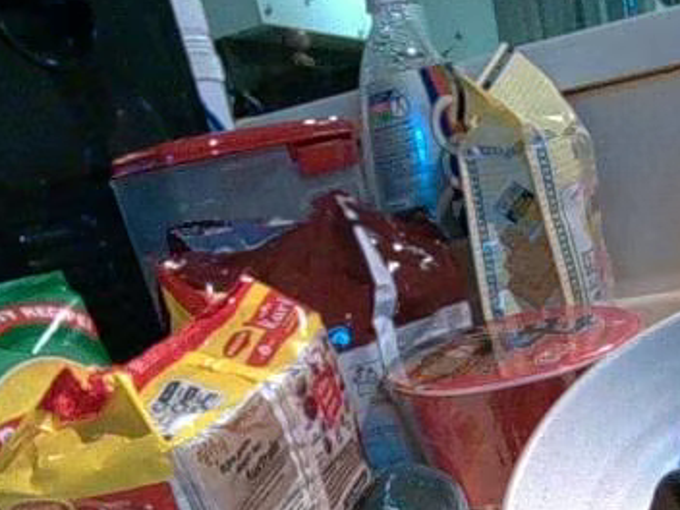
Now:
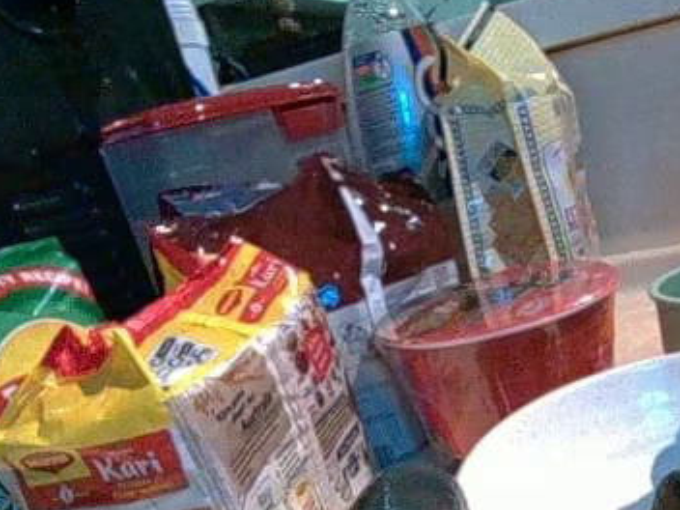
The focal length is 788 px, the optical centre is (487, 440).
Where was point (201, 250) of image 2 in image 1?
[210, 287]
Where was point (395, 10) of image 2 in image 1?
[413, 49]
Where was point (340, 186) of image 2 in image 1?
[355, 225]
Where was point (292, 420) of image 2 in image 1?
[299, 468]
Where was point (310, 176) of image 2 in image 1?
[323, 214]
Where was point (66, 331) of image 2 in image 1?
[66, 372]
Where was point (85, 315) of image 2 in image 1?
[87, 354]
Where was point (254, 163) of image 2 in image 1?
[266, 199]
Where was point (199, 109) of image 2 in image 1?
[213, 143]
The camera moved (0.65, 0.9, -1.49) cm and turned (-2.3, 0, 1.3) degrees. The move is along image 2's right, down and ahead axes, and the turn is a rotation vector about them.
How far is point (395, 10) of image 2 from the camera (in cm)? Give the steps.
In image 1: (413, 49)
Lens distortion: small
With the camera's turn undone = (413, 49) rotated by (2.3, 0, -1.3) degrees = (402, 11)
Disparity in x = 402 - 395 = 7 px, too small to triangulate
Depth ≈ 53.3 cm
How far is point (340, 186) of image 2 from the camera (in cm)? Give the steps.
In image 1: (355, 225)
Lens distortion: small
With the camera's turn undone = (355, 225) rotated by (2.3, 0, -1.3) degrees = (348, 194)
Disparity in x = 348 - 340 = 8 px, too small to triangulate
Depth ≈ 41.8 cm
